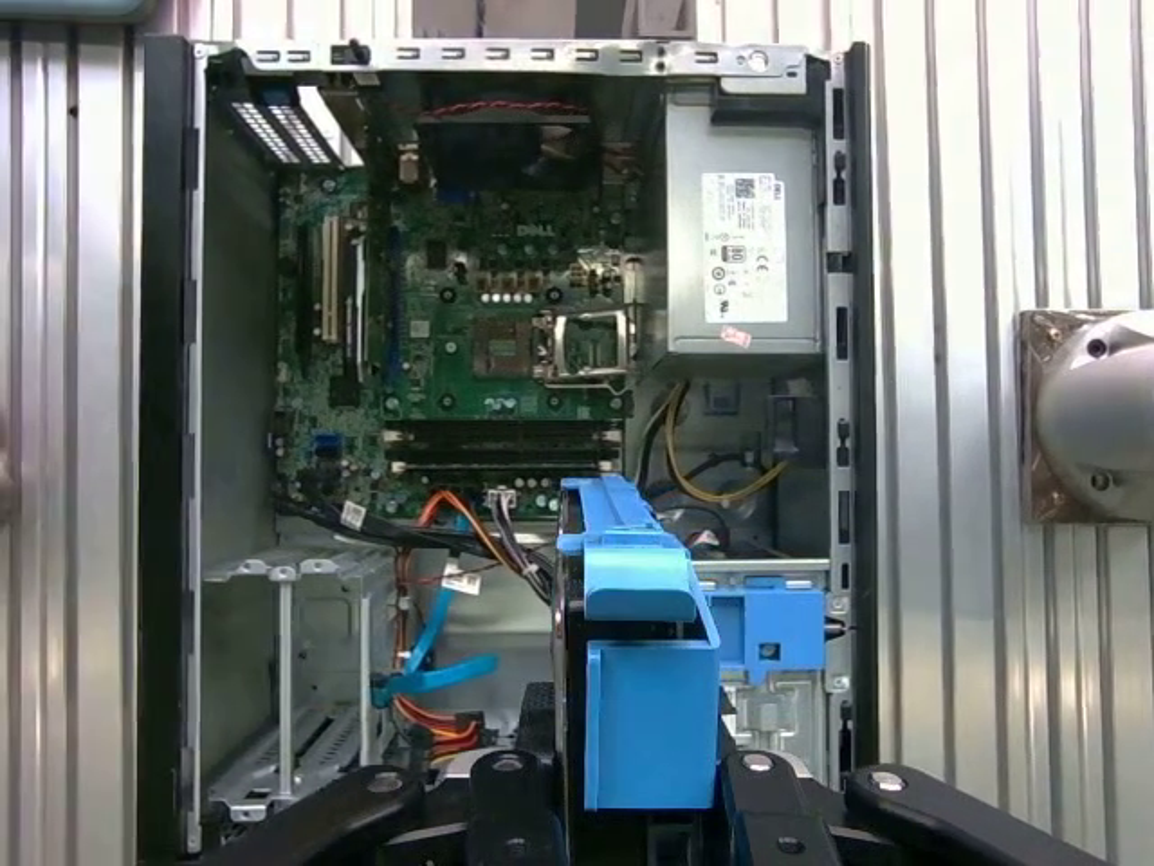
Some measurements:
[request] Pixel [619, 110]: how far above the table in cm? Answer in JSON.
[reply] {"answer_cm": 14.0}
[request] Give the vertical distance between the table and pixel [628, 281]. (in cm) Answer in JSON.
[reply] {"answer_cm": 2.1}
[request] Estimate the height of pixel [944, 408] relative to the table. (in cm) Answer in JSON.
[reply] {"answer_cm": 0.0}
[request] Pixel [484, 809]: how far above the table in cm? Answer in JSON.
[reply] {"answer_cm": 42.1}
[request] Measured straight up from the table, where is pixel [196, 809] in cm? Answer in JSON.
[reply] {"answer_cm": 17.1}
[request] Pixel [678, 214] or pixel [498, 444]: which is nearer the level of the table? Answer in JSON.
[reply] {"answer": "pixel [498, 444]"}
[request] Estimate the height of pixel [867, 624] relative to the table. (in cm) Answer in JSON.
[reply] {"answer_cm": 17.2}
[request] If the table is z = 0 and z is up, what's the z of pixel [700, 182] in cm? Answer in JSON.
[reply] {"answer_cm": 16.0}
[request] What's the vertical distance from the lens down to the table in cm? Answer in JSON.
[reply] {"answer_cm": 52.2}
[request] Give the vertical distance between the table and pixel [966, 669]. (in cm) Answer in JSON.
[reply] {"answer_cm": 0.0}
